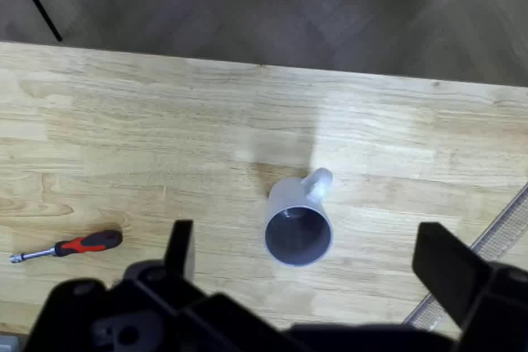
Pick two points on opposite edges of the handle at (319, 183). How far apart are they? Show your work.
Physical size ~ 3.8 cm
Edge pixels: (306, 193), (332, 175)
Size in pixels = sqrt((332 - 306)**2 + (193 - 175)**2) = 32 px
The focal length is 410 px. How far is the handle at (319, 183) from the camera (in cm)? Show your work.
Depth = focal length * physical size / size in pixels = 410 * 3.8 / 32 = 48.7 cm
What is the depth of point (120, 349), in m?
0.112
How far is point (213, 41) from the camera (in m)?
1.242
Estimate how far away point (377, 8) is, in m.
1.167
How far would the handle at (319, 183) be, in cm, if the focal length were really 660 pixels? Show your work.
Depth = focal length * physical size / size in pixels = 660 * 3.8 / 32 = 78.4 cm
